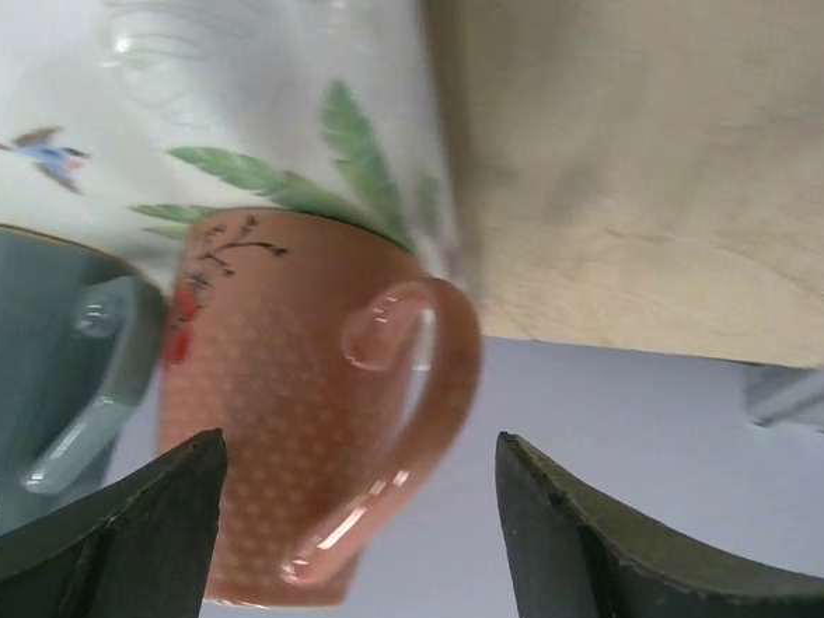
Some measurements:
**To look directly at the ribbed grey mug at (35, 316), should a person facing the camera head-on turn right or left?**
right

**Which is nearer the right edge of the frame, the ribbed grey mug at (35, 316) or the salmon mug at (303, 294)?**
the salmon mug

